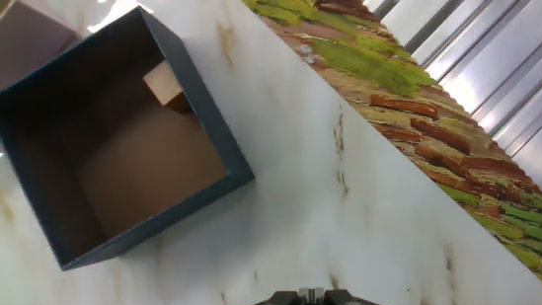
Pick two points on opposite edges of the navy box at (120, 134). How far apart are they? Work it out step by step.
Real size ≈ 15.9 cm
Edge pixels: (24, 189), (205, 87)
Size in pixels = √((205 − 24)² + (189 − 87)²) = 208 px
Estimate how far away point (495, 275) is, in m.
0.366
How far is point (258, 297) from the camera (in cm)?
38.6
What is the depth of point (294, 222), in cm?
38.6
